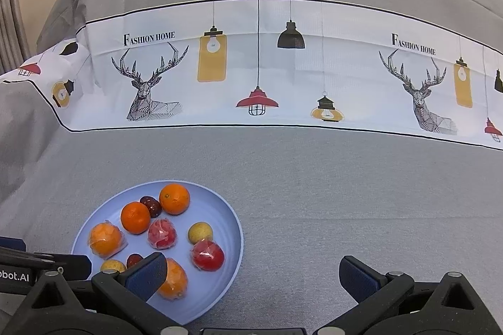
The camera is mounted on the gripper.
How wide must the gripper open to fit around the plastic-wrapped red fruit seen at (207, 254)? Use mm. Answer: 34 millimetres
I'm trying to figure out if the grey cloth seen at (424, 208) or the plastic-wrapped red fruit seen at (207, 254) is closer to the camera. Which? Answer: the plastic-wrapped red fruit
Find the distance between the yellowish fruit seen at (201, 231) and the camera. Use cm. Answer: 28 centimetres
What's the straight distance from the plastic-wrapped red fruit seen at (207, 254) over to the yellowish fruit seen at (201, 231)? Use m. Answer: 0.03 metres
